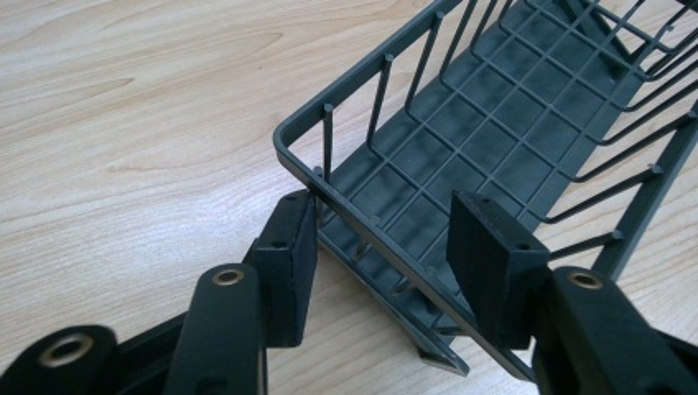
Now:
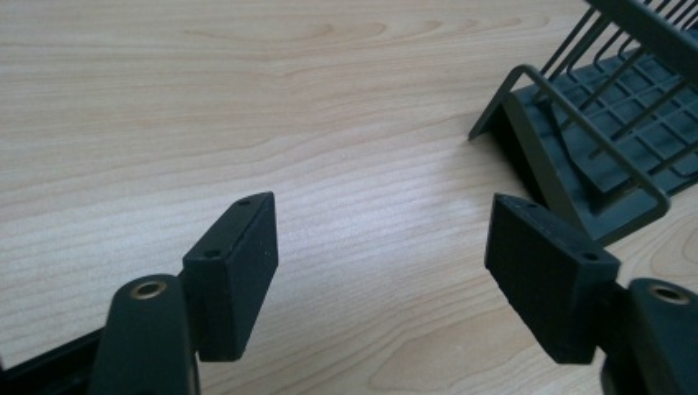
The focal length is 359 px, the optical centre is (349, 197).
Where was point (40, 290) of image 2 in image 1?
out of view
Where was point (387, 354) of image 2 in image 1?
out of view
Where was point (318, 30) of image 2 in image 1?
[264, 126]
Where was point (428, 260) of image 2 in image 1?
out of view
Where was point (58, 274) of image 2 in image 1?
out of view
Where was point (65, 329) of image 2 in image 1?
out of view
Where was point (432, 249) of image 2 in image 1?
out of view
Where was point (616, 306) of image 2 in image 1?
on the gripper
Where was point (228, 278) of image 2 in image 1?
on the gripper
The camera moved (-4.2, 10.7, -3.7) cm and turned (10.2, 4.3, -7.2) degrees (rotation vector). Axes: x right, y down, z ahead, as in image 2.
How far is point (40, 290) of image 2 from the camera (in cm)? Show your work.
Match in image 1: out of view, so can't triangulate
Depth ≈ 13.8 cm
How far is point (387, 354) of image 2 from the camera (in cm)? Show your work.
Match in image 1: out of view, so can't triangulate
Depth ≈ 15.2 cm
